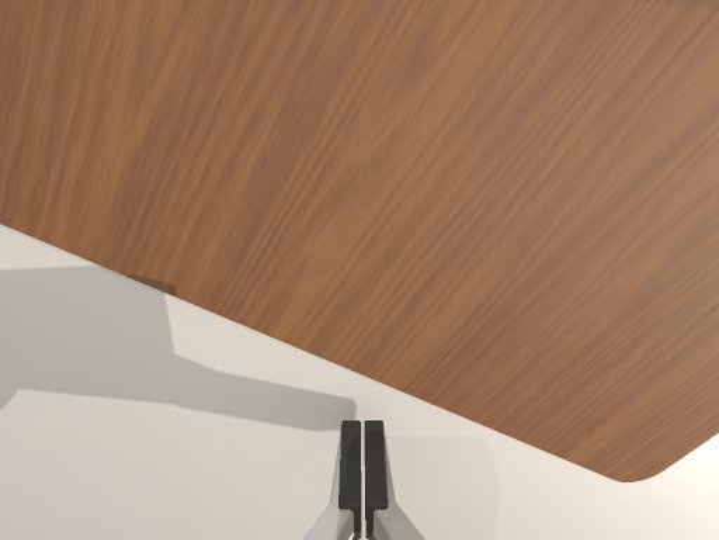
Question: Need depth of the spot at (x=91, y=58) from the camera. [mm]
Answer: 84mm

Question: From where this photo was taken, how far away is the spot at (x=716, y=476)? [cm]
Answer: 16.2cm

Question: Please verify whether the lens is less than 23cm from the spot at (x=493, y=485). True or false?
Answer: true

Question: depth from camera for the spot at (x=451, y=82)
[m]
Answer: 0.089m

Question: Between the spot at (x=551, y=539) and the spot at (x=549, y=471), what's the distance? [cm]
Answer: 4.2cm

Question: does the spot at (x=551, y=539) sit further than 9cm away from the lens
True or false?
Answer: true

